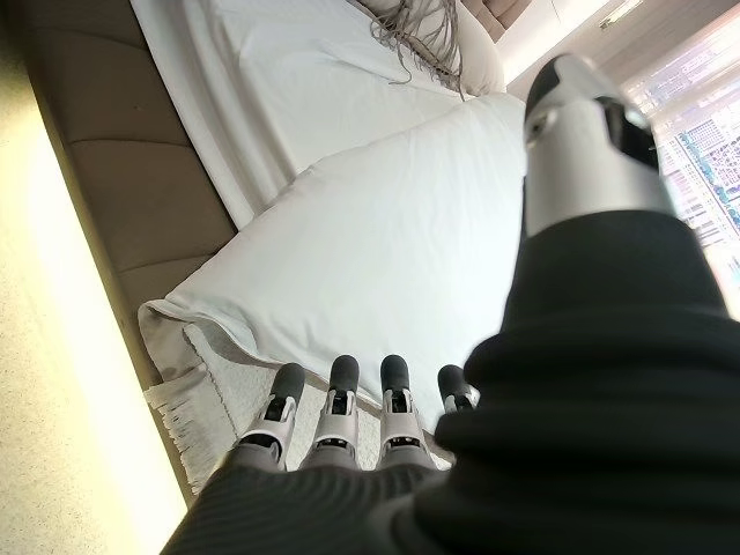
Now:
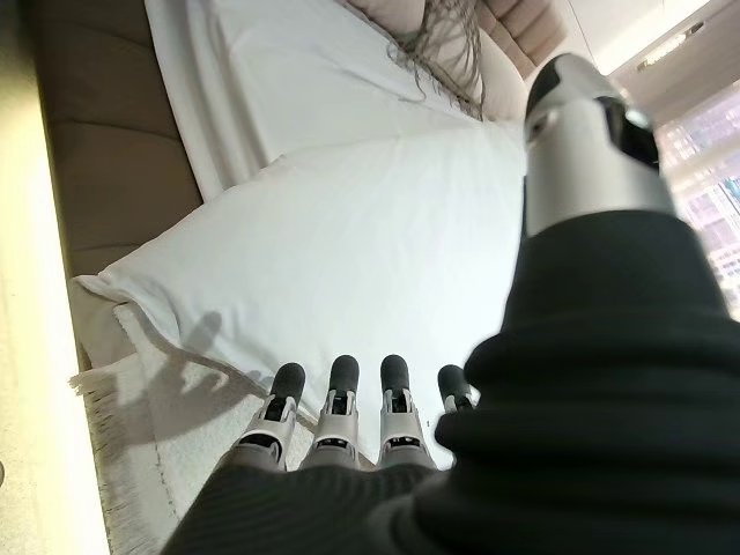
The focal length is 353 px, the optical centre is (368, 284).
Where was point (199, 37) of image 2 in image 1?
[201, 40]
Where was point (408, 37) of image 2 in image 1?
[389, 13]
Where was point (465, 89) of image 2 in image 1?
[444, 62]
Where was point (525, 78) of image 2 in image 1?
[496, 40]
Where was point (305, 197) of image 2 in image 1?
[343, 208]
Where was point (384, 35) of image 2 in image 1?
[366, 13]
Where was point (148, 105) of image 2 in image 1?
[156, 113]
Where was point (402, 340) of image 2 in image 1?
[446, 332]
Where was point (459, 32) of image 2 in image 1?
[438, 6]
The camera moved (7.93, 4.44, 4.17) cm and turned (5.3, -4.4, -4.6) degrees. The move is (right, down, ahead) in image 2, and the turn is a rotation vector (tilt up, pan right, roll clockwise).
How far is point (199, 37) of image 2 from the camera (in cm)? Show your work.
Match in image 1: (201, 40)
Lens distortion: small
Corrected for the turn = (201, 40) rotated by (-5.3, 4.4, 4.6) degrees = (258, 81)
Parallax in x = 258 - 199 = 59 px
Pixels from centre = 258 - 368 = -110 px
Depth = (focal length * move right - pixels from centre * move ahead) / parallax = (353 * 7.93 - (-110) * 4.17) / 59 = (2799.29 - (-458.7)) / 59 = 3257.99 / 59 = 55.2 cm
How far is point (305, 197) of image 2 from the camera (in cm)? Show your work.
Match in image 1: (343, 208)
Lens distortion: small
Corrected for the turn = (343, 208) rotated by (-5.3, 4.4, 4.6) degrees = (375, 241)
Parallax in x = 375 - 305 = 70 px
Pixels from centre = 375 - 368 = 7 px
Depth = (focal length * move right - pixels from centre * move ahead) / parallax = (353 * 7.93 - 7 * 4.17) / 70 = (2799.29 - 29.19) / 70 = 2770.1 / 70 = 39.6 cm
